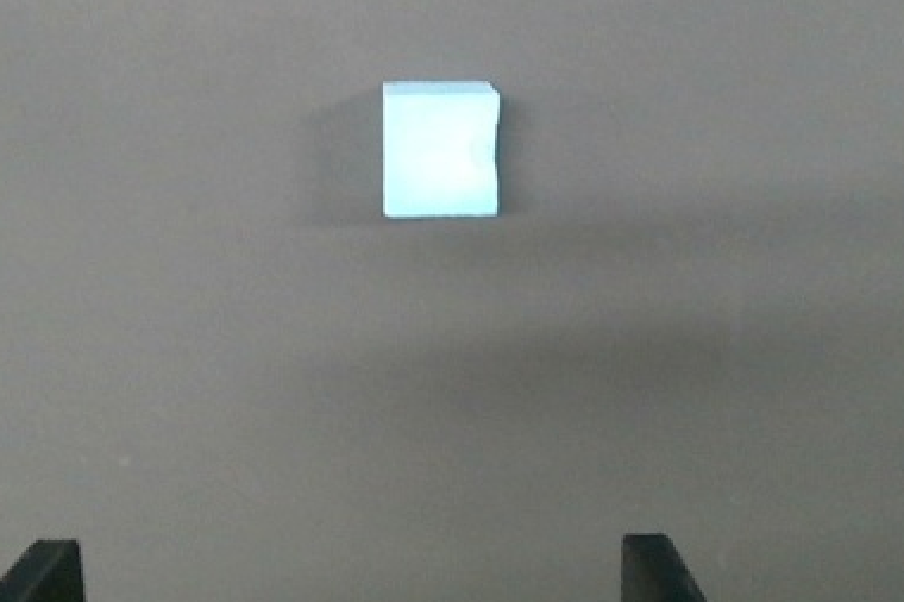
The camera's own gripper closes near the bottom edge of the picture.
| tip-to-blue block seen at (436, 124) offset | right by 2.1 centimeters, up by 9.7 centimeters, forward by 30.6 centimeters |
